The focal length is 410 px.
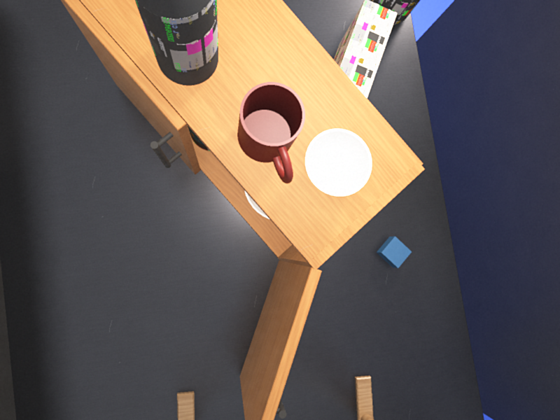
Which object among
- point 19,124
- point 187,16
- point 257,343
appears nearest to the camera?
point 187,16

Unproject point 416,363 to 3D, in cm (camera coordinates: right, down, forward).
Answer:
(27.6, 31.2, 83.2)

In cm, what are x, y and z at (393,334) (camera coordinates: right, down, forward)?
(22.9, 25.2, 83.1)

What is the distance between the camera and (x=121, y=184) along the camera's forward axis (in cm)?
78.7

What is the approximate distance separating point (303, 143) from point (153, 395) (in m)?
0.56

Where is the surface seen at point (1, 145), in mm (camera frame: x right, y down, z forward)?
(-521, -121, 765)

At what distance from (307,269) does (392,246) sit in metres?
0.35

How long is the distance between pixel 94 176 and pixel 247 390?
0.48 metres

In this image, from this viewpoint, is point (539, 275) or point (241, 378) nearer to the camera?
point (241, 378)

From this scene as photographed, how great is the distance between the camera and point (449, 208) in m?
1.29

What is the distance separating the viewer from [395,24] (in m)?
0.89

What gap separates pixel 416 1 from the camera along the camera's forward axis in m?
0.81

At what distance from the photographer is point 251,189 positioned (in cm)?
50.7

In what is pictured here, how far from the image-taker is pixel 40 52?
79.0 centimetres

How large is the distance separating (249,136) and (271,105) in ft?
0.29

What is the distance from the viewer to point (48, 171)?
0.77 meters

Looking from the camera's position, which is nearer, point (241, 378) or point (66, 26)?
point (241, 378)

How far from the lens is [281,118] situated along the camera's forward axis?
517mm

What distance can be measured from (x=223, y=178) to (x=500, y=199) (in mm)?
724

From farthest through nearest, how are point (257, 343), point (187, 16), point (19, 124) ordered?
point (19, 124) > point (257, 343) > point (187, 16)

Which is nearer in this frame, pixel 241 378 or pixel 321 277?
pixel 241 378

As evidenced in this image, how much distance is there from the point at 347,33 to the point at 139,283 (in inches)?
24.39

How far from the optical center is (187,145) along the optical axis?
59.3 cm
